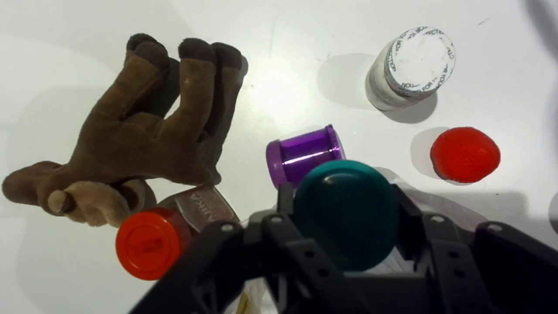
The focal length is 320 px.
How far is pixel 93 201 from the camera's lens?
0.256 m

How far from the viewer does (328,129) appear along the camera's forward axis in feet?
0.840

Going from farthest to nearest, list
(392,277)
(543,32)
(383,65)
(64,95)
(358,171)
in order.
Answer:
(64,95) > (543,32) > (383,65) > (358,171) > (392,277)

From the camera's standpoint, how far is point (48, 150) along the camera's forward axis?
329 mm

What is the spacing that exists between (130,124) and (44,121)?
13.9 centimetres

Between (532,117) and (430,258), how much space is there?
9.63 inches

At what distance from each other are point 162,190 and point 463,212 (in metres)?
0.276

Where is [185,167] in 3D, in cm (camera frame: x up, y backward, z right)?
(-0.7, -26.5, -7.9)

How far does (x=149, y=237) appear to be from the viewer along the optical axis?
0.197 m

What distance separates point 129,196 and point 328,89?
0.200 metres

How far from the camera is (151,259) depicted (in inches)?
7.76

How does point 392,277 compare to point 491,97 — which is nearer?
point 392,277

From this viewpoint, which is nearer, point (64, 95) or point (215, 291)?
point (215, 291)

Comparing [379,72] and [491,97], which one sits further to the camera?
[491,97]

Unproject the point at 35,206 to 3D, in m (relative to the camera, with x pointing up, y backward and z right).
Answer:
(-0.049, -0.333, -0.256)

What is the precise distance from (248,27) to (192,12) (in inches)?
2.20

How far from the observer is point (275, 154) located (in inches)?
9.90

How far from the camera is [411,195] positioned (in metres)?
0.281

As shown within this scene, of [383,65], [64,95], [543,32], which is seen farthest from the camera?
[64,95]

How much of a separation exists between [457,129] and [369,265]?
0.159 m

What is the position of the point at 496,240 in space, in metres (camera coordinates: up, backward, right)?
(-0.028, -0.111, 0.075)

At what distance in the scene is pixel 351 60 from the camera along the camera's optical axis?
0.284 m

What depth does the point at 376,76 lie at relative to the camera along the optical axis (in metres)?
0.226
